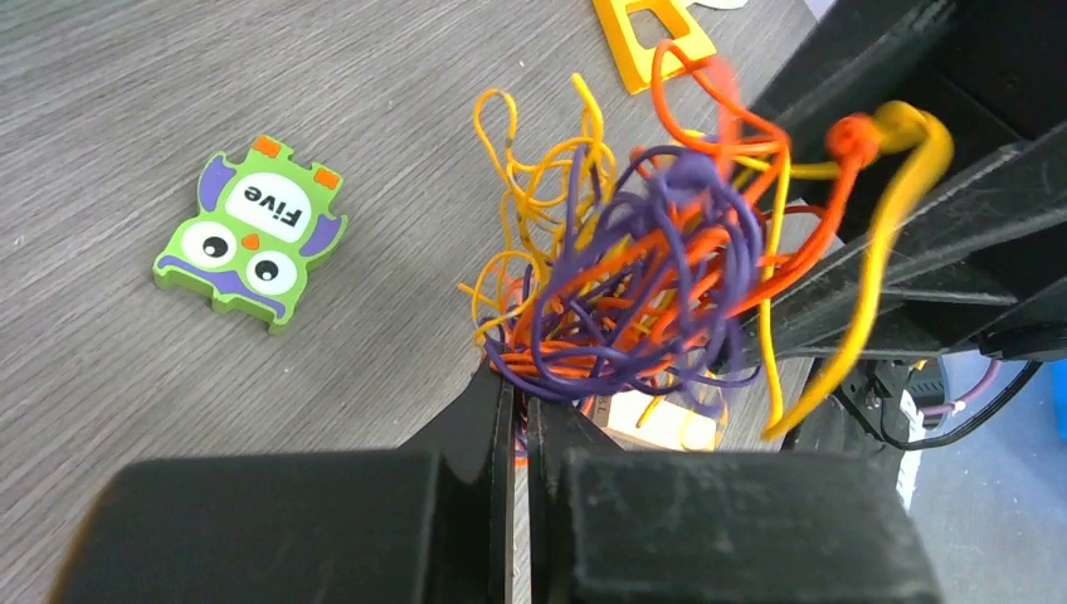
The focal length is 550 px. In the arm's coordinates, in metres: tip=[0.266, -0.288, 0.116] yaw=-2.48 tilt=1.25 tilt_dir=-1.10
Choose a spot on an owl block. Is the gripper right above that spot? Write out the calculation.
Owl block: at (242, 252)
Going straight down, the gripper lands at: (522, 370)
Offset right in the image ≈ -0.074 m
Offset up in the image ≈ 0.053 m
Image right, in the arm's axes = (cos(yaw), sin(yaw)) = (cos(-2.48), sin(-2.48)) = (-0.789, -0.614)
Image up, in the arm's axes = (-sin(yaw), cos(yaw)) = (0.614, -0.789)
Move = offset right × image right + offset up × image up = -0.074 × (-0.789, -0.614) + 0.053 × (0.614, -0.789) = (0.091, 0.004) m
Target = tip + move = (0.266, -0.288) + (0.091, 0.004) = (0.357, -0.284) m
Length of the move = √(0.091² + 0.004²) = 0.091 m
Lined up (within 0.02 m)? 0.091 ≥ 0.02, so no
